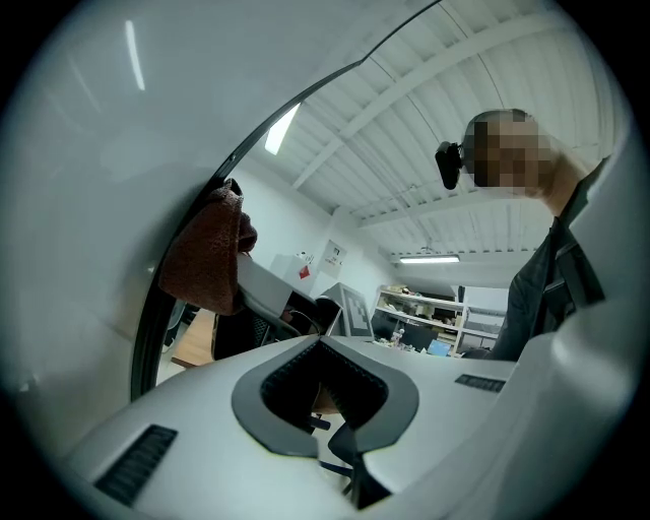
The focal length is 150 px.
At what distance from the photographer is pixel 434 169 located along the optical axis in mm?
1379

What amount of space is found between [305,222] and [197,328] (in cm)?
228.7

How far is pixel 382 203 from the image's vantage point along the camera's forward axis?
2.349 metres

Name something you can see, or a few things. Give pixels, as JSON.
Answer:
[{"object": "cloth", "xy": [206, 253]}]

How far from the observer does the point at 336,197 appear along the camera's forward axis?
2711mm

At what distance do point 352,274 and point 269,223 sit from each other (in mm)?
1834

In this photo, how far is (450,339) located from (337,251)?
260.5cm

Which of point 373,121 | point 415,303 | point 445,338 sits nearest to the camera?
point 373,121

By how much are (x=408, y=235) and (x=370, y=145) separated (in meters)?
1.932

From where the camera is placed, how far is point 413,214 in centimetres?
203.9

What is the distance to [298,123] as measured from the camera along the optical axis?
4.957ft

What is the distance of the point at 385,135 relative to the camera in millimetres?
1300

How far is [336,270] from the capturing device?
2775mm

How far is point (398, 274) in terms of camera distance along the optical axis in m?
3.993

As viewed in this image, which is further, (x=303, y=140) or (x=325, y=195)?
(x=325, y=195)

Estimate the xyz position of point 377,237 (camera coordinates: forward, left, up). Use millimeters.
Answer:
(3404, -1265, 466)

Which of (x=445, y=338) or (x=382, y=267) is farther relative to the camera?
(x=382, y=267)

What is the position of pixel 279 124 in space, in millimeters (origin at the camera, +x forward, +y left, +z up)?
(1219, 426, 1332)
